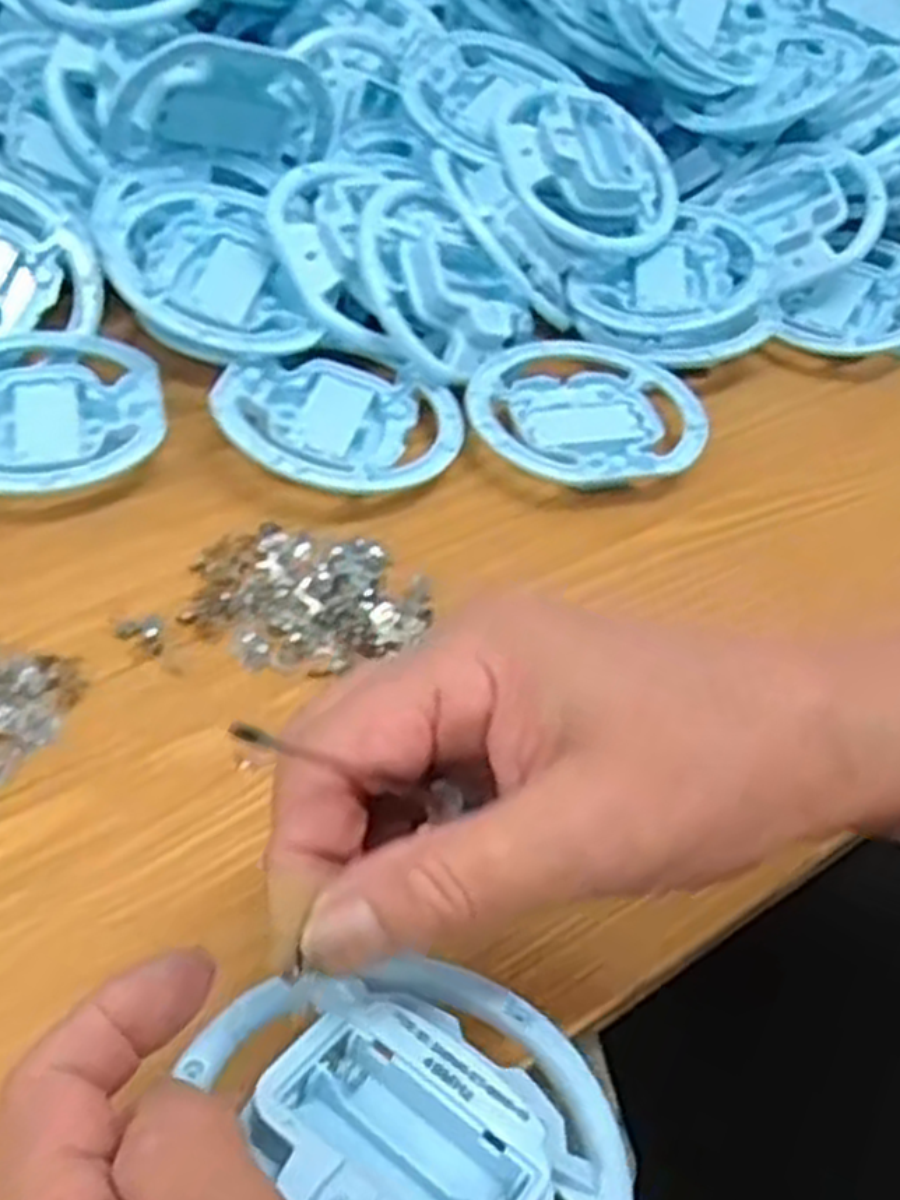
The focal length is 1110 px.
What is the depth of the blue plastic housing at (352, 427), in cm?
46.4
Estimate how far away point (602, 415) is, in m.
0.486
